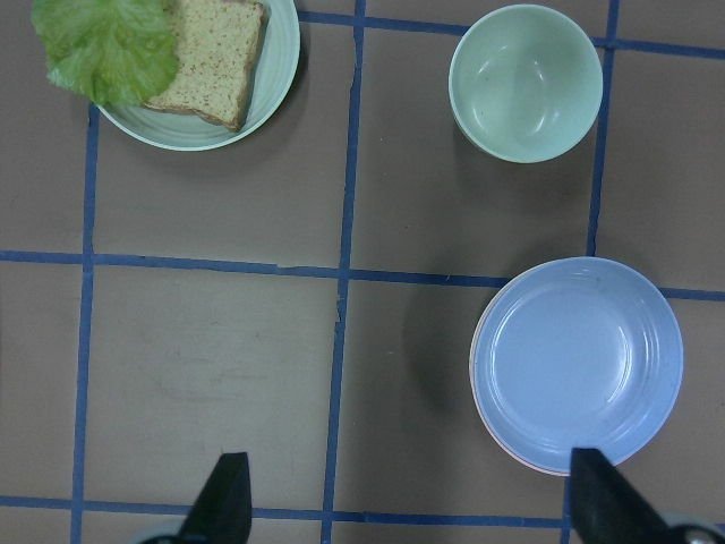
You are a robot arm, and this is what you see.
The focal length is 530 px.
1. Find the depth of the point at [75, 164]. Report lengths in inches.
19.4 inches.
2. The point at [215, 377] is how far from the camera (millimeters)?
508 millimeters.
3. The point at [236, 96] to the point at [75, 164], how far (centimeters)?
16.8 centimeters.
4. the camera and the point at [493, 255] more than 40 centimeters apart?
Yes.
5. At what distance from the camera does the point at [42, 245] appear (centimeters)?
49.5 centimeters.
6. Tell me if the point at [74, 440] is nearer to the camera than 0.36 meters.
No.
